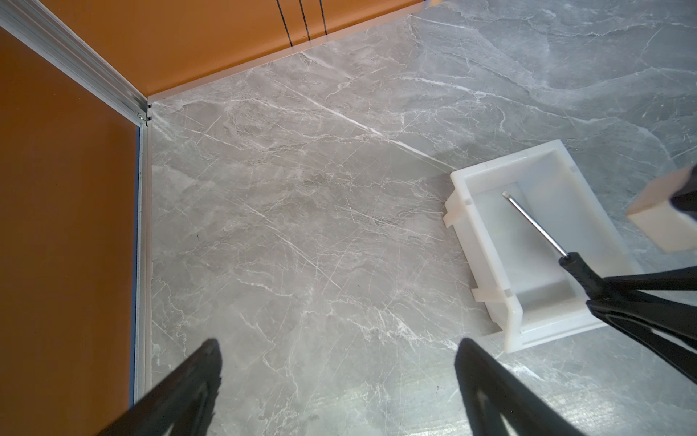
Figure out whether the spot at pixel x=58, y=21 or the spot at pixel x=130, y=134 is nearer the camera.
The nearer one is the spot at pixel x=58, y=21.
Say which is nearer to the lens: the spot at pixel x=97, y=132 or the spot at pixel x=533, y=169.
Should be the spot at pixel x=533, y=169.
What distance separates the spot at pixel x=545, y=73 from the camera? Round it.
It's about 37 centimetres away.
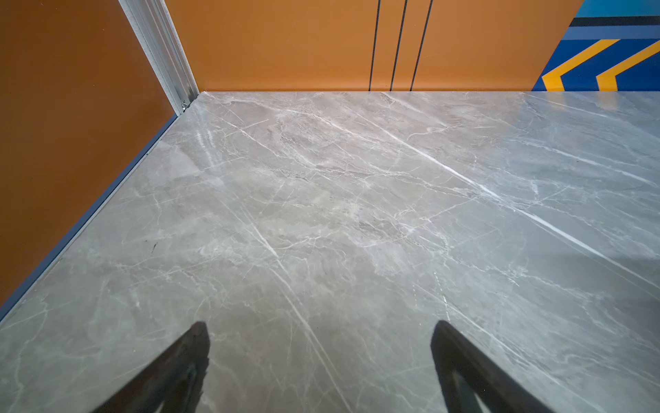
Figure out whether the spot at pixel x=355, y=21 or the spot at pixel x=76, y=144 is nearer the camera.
The nearer one is the spot at pixel x=76, y=144.
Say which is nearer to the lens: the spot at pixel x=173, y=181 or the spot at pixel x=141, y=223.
Should be the spot at pixel x=141, y=223.
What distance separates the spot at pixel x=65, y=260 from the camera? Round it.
It's about 19 centimetres away.
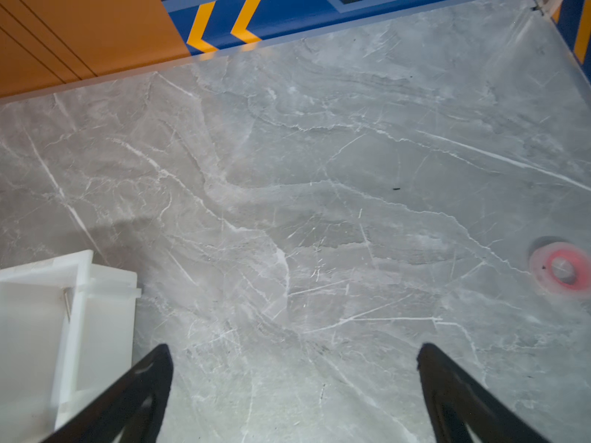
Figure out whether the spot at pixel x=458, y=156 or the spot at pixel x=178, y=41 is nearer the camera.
The nearer one is the spot at pixel x=458, y=156.
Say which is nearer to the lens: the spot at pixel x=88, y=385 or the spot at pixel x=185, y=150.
Should be the spot at pixel x=88, y=385.
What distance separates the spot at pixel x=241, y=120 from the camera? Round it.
It's about 37 centimetres away.
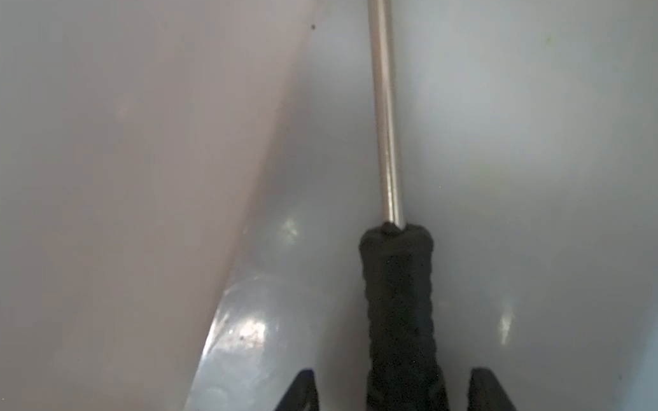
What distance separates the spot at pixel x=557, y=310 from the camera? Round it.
It's about 10 centimetres away.
